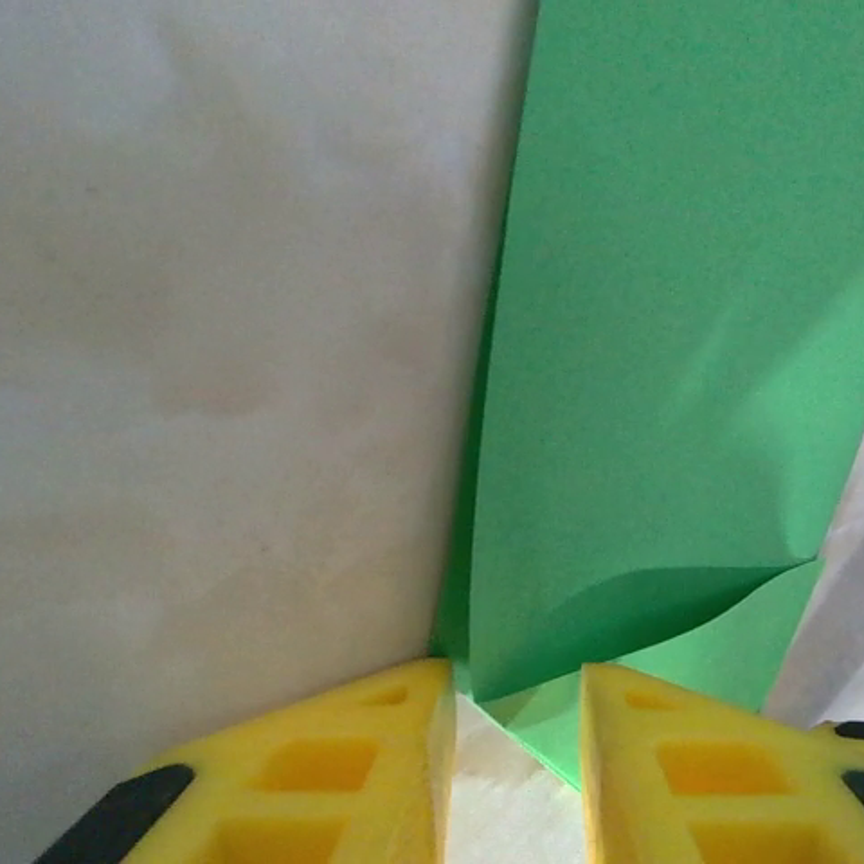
### How far is the paper @ x=704, y=324 from my fingertips in centimeters? Round it. Number only.
6

